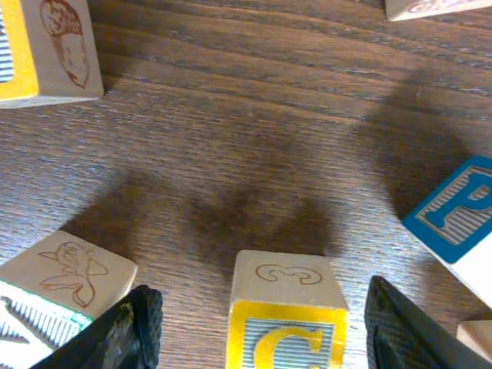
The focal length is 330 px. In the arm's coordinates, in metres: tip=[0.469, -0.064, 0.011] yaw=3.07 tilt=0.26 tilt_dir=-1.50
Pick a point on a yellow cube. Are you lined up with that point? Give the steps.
Yellow cube: at (10, 49)
Spot straight below the gripper: (247, 302)
Error right in the image ≈ -0.049 m
Error up in the image ≈ 0.066 m
Image right, in the arm's axes = (cos(yaw), sin(yaw)) = (cos(3.07), sin(3.07)) = (-0.997, 0.072)
Image up, in the arm's axes = (-sin(yaw), cos(yaw)) = (-0.072, -0.997)
Move = error right · image right + error up · image up = -0.049 · (-0.997, 0.072) + 0.066 · (-0.072, -0.997) = (0.044, -0.069) m
New position = tip + move = (0.469, -0.064) + (0.044, -0.069) = (0.513, -0.133) m
Length of the move = √(0.044² + (-0.069)²) = 0.082 m
Lined up (within 0.02 m)? 0.082 ≥ 0.02, so no
